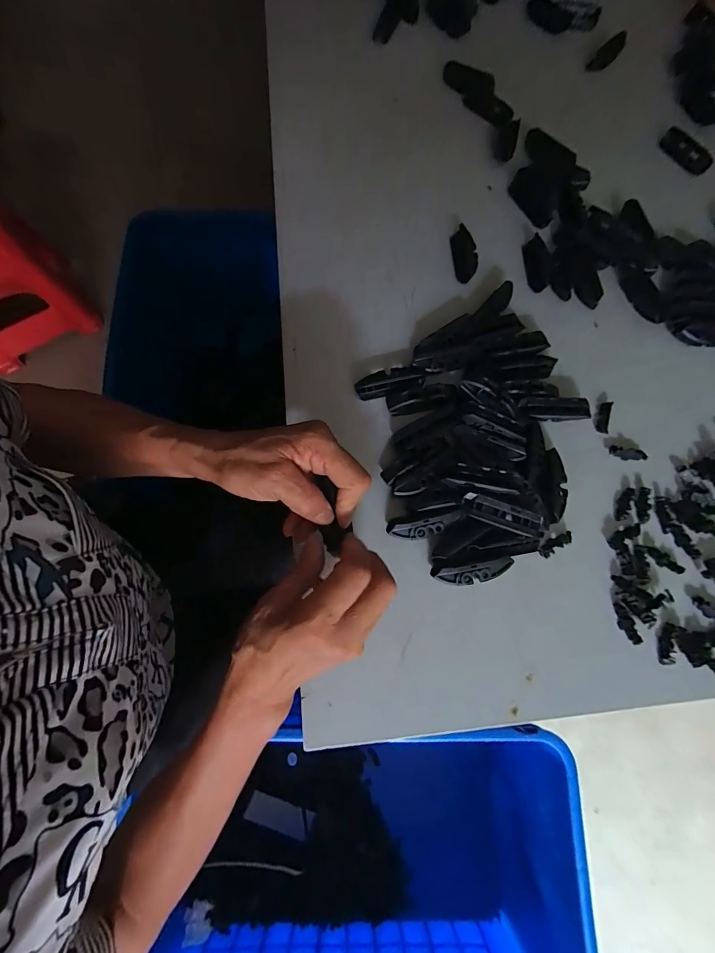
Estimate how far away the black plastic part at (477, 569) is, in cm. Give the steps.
Endpoints: (431, 576), (513, 563)
Actual size ~ 7.3 cm
Size in pixels = sqrt((513 - 431)**2 + (576 - 563)**2) = 83 px
Focal length ~ 390 px
Depth = focal length * actual size / size in pixels = 390 * 7.3 / 83 = 34.3 cm
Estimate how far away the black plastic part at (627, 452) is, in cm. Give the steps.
Endpoints: (608, 450), (647, 456)
Actual size ~ 3.9 cm
Size in pixels = sqrt((647 - 608)**2 + (456 - 450)**2) = 39 px
Depth = focal length * actual size / size in pixels = 390 * 3.9 / 39 = 39.0 cm
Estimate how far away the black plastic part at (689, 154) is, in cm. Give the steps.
Endpoints: (663, 134), (707, 170)
Actual size ~ 7.2 cm
Size in pixels = sqrt((707 - 663)**2 + (170 - 134)**2) = 57 px
Depth = focal length * actual size / size in pixels = 390 * 7.2 / 57 = 49.3 cm
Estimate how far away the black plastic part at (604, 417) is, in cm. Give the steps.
Endpoints: (606, 401), (600, 433)
Actual size ~ 3.3 cm
Size in pixels = sqrt((606 - 600)**2 + (433 - 401)**2) = 33 px
Depth = focal length * actual size / size in pixels = 390 * 3.3 / 33 = 39.0 cm
